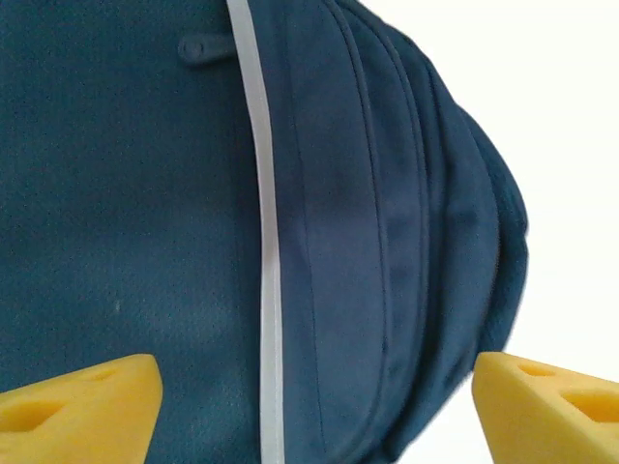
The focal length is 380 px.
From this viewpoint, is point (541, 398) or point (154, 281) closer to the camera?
point (541, 398)

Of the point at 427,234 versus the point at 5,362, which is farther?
the point at 427,234

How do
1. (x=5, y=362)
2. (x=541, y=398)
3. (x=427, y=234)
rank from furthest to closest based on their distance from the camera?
(x=427, y=234), (x=5, y=362), (x=541, y=398)

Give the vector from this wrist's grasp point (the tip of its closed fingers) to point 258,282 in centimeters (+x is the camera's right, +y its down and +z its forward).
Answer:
(-2.2, -1.4, 5.8)

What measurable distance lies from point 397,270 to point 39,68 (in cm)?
16.8

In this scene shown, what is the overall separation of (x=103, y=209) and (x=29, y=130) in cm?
4.1

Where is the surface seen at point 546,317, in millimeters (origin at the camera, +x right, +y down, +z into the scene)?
(167, 61, 266)

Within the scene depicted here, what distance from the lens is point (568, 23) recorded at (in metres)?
0.285

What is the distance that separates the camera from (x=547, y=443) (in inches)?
2.59

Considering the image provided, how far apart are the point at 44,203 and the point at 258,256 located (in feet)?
0.272

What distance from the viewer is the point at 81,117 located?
148 millimetres

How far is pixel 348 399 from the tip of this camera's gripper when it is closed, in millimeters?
80

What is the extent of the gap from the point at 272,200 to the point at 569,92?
0.264 metres

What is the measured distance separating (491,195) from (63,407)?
0.182 meters

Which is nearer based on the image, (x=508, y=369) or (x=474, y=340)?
(x=508, y=369)

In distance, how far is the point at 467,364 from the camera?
191 millimetres

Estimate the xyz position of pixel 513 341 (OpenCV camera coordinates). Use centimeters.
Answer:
(14.1, 7.7, 26.2)

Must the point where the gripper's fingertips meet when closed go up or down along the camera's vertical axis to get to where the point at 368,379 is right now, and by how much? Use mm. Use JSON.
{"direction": "down", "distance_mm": 30}

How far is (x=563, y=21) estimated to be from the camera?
0.285 m

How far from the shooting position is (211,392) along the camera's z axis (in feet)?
0.481

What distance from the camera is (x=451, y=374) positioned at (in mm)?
185

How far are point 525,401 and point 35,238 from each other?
0.161m

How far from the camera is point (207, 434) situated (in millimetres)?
147

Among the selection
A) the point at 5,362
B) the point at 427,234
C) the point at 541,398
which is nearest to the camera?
the point at 541,398

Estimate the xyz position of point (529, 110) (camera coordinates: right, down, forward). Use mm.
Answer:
(161, -88, 276)

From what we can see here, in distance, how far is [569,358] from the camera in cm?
26.6

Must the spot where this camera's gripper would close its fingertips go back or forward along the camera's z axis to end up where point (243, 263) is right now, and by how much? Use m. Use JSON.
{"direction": "forward", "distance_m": 0.058}
